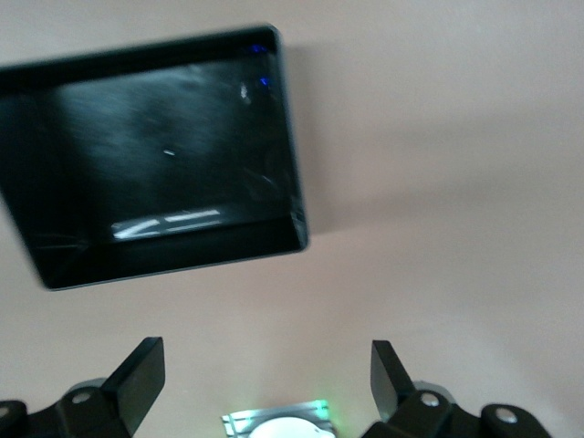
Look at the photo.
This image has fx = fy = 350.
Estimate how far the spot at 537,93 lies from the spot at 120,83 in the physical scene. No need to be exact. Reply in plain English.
I get 53 cm.
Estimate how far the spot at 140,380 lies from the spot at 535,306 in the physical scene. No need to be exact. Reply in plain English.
I get 66 cm.
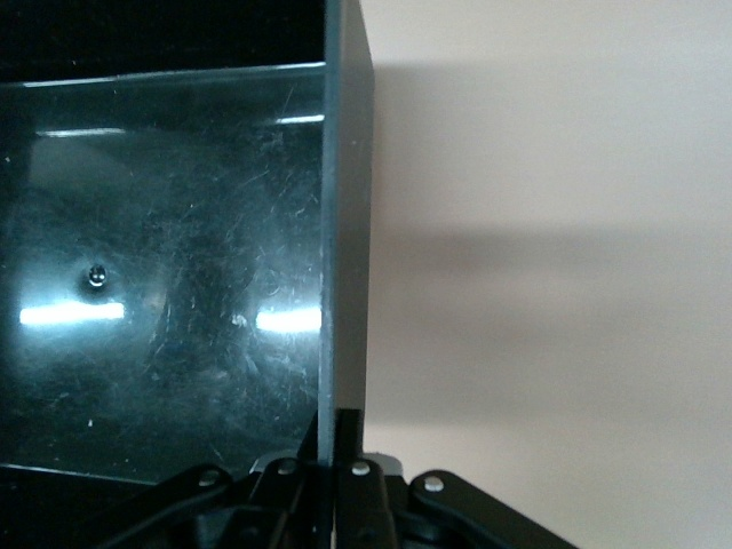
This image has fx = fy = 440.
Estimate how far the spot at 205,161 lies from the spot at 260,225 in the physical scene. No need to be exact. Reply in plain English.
I get 5 cm.
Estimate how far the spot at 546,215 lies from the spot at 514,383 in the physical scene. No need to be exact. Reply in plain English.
I get 13 cm.
